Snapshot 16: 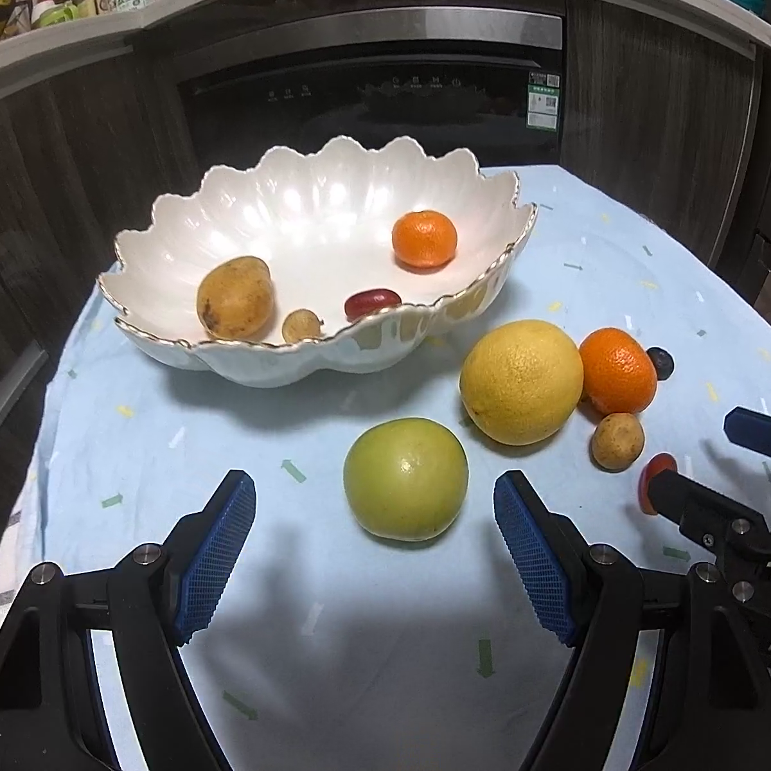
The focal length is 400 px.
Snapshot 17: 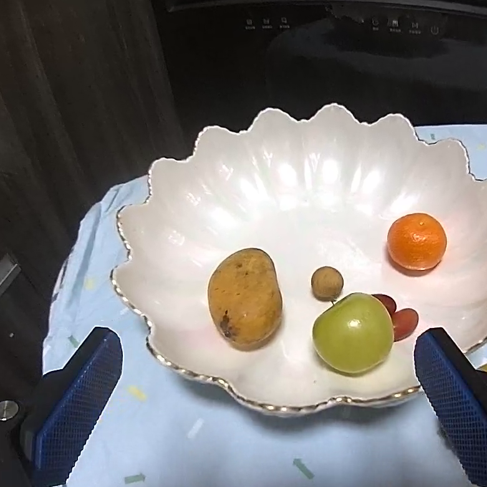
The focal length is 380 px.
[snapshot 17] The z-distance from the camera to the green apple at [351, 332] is 0.200 m.
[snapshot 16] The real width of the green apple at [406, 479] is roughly 0.045 m.
